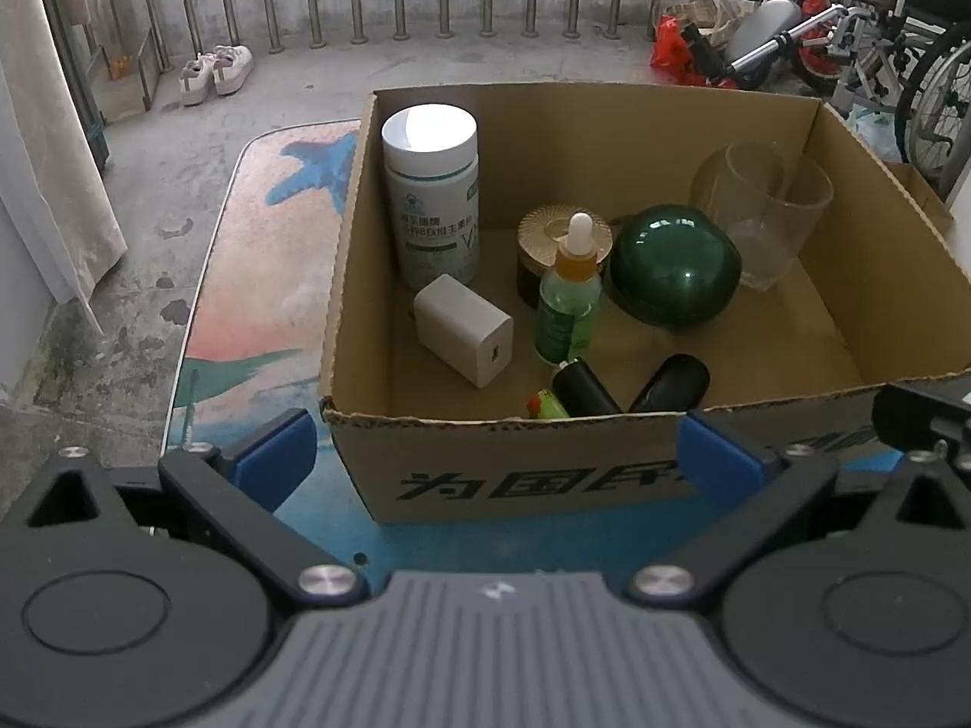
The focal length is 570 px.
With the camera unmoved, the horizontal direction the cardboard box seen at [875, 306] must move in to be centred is left.
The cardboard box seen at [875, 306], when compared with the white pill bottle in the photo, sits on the right.
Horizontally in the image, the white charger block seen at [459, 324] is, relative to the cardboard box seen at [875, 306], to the left.
